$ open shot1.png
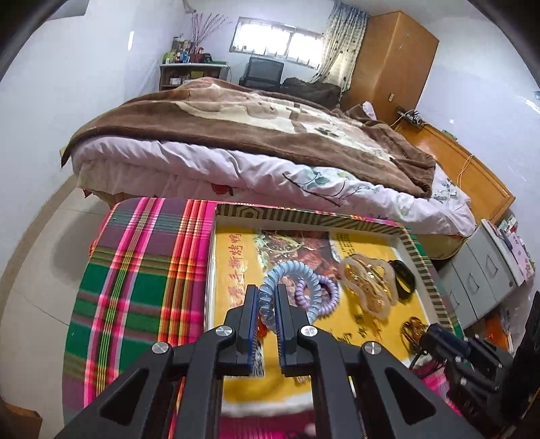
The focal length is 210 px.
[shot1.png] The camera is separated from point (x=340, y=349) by 6.7cm.
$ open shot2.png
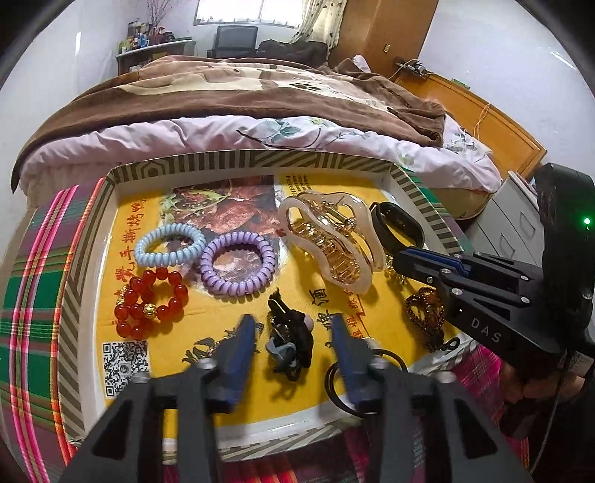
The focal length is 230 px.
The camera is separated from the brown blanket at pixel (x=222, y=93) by 54.2cm.
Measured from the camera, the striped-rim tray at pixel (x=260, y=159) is 21.4cm away.
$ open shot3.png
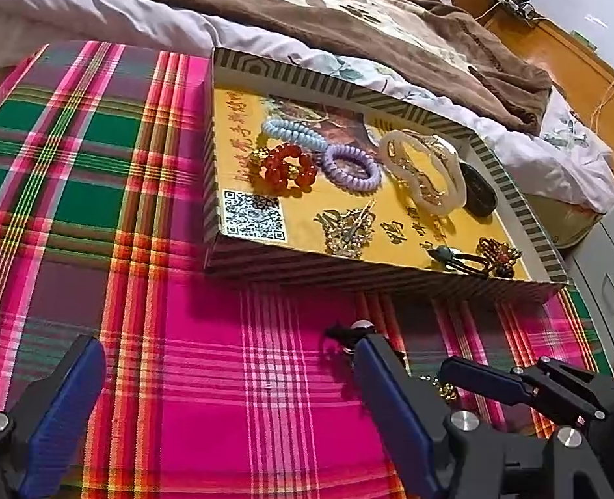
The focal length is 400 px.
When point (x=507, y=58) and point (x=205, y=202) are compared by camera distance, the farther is point (x=507, y=58).
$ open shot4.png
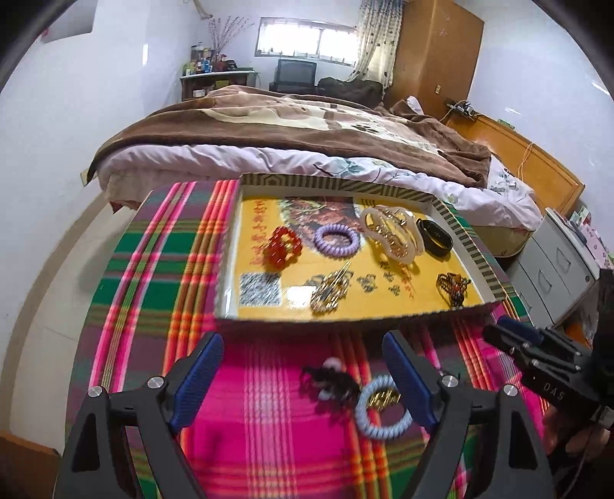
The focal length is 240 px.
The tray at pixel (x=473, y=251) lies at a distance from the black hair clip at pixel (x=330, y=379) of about 27.8cm.
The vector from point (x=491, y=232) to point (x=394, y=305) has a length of 86.8cm.
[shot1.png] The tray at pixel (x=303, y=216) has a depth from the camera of 28.8cm.
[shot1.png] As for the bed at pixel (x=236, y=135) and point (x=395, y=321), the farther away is the bed at pixel (x=236, y=135).
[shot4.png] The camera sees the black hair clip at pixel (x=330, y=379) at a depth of 15.6cm.
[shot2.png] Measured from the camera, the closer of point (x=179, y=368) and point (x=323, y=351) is point (x=179, y=368).
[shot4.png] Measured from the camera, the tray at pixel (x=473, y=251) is 27.8cm away.
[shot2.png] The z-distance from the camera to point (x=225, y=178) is 21.7cm.
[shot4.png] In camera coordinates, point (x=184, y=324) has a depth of 18.6cm.
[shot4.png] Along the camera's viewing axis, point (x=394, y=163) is 69.1cm out.
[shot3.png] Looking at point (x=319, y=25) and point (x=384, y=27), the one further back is point (x=384, y=27).
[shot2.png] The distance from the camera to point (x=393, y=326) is 16.0cm.
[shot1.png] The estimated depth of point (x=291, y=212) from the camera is 28.1cm.
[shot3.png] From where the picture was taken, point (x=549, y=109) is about 119.2cm away.
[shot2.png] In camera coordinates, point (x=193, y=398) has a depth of 5.9cm.
